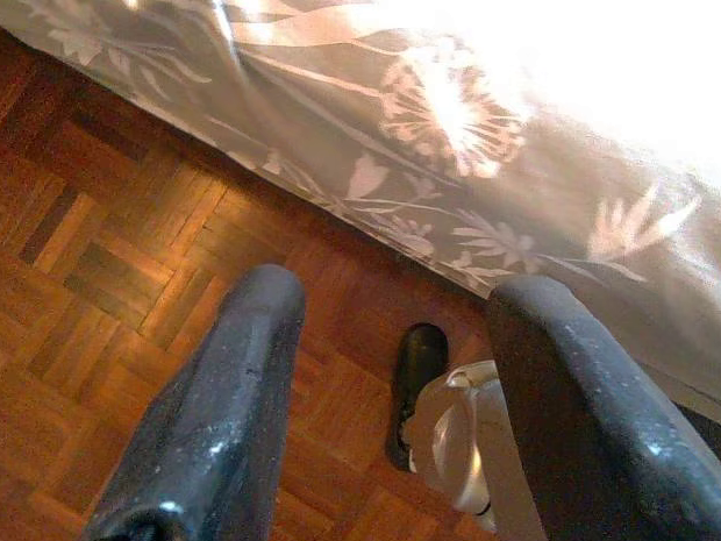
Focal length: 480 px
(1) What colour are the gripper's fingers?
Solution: Black or dark grey
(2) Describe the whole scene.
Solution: The camera looks down past two dark gripper fingers at a brown wooden parquet floor. A grey fabric with pale flowers and leaves hangs across the upper right, with very bright light washing out the corner. On the floor between the fingers is a long black object with rounded ends, beside a pale, shiny, crumpled-looking item.
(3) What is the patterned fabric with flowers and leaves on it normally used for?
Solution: Covering a bed or similar furniture
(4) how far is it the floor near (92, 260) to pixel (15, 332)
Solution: Approximately 156mm.
